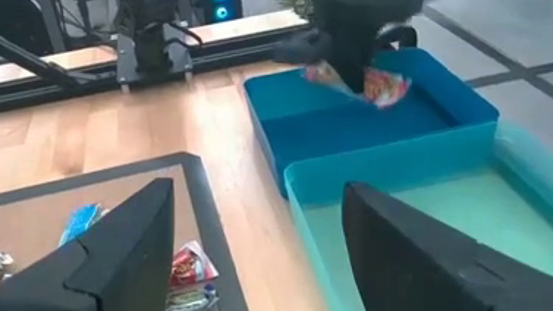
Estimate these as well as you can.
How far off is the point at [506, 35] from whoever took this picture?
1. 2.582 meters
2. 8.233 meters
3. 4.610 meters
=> 1.
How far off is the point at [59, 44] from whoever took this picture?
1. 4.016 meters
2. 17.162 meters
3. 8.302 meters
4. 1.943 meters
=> 4.
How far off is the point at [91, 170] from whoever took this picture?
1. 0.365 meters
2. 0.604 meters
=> 2.
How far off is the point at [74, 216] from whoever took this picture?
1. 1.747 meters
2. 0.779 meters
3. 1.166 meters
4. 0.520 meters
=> 4.
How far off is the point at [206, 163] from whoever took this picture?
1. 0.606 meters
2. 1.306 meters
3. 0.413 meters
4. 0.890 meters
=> 1.
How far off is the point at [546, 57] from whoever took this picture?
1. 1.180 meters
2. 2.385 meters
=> 2.
